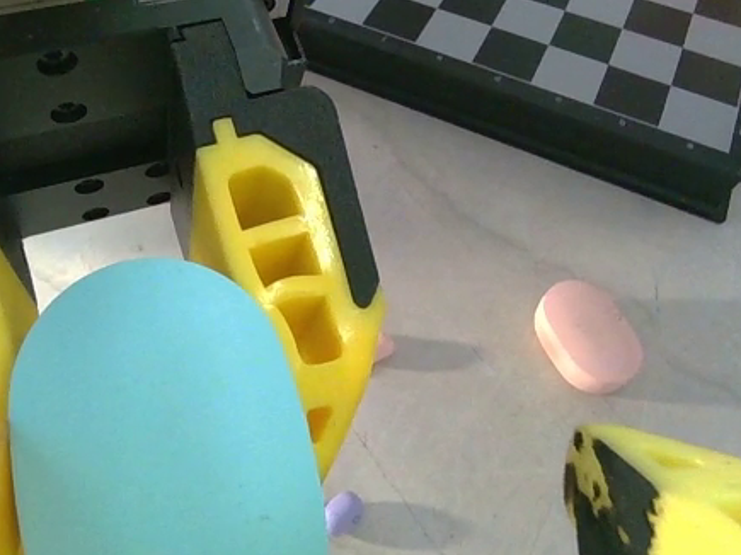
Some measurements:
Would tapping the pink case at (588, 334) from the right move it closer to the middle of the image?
Yes
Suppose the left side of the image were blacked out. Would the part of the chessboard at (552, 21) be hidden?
No
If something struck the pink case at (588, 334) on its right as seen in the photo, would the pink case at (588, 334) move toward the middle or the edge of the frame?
The middle
